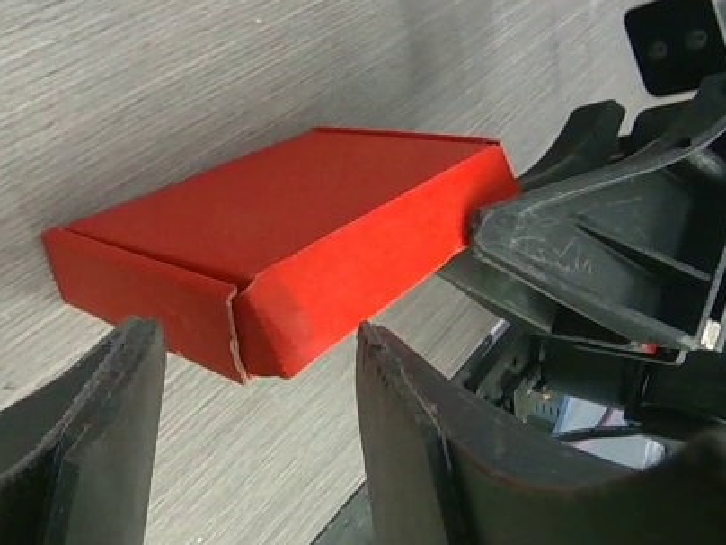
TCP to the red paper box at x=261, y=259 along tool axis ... 2.1 cm.
